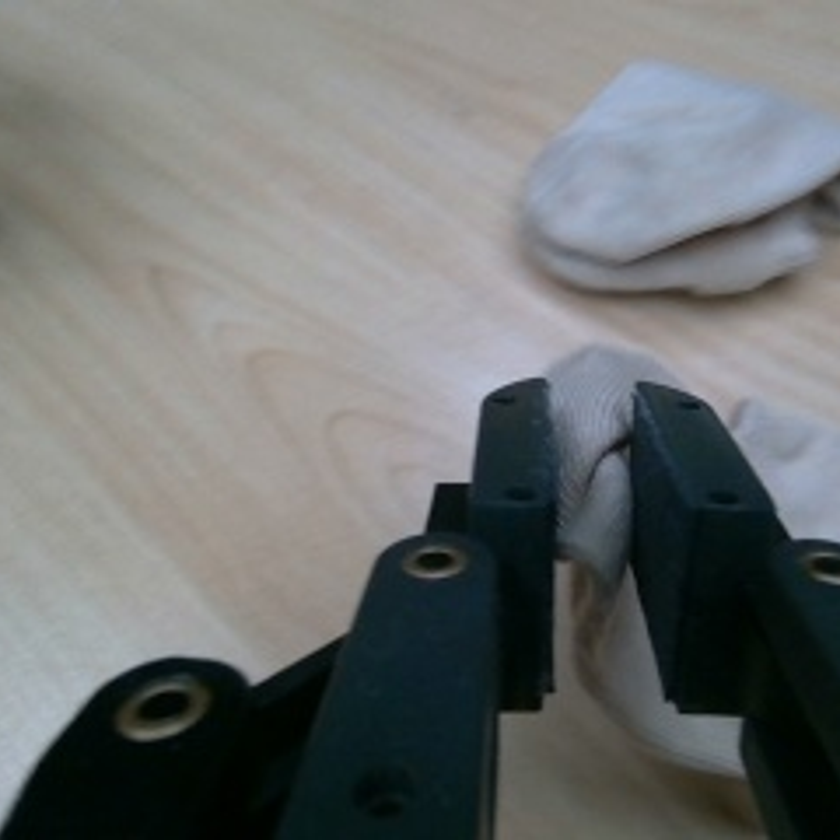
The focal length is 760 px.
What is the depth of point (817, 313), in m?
0.193
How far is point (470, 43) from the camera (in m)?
0.271
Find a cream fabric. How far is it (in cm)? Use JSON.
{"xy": [691, 187], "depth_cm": 18.0}
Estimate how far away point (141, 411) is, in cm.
18.0
